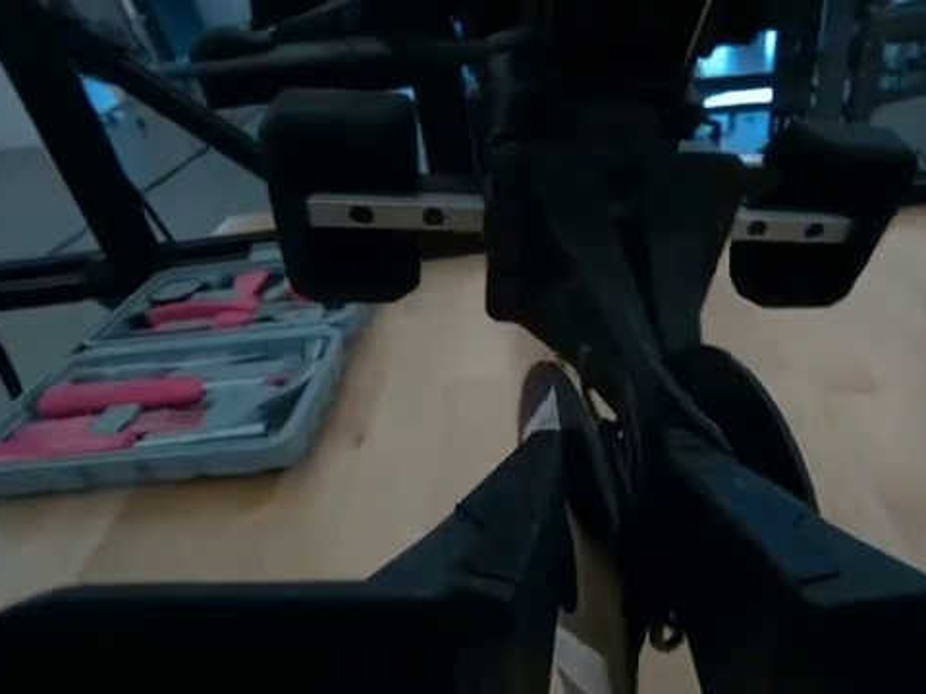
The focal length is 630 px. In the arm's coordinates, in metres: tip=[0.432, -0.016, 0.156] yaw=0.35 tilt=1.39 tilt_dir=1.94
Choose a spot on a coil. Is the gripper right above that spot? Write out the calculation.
Coil: pixel (604, 453)
Where the gripper would land: (613, 456)
Error right in the picture ≈ -0.002 m
Error up in the picture ≈ 0.000 m
Picture right, in the arm's axes = (cos(yaw), sin(yaw)) = (cos(0.35), sin(0.35)) = (0.939, 0.343)
Picture up, in the arm's axes = (-sin(yaw), cos(yaw)) = (-0.343, 0.939)
Move = error right * picture right + error up * picture up = -0.002 * (0.939, 0.343) + 0.000 * (-0.343, 0.939) = (-0.002, -0.001) m
New position = tip + move = (0.432, -0.016) + (-0.002, -0.001) = (0.430, -0.017) m
Length of the move = sqrt((-0.002)^2 + (-0.001)^2) = 0.002 m
Lined up (within 0.02 m)? 0.002 < 0.02, so yes
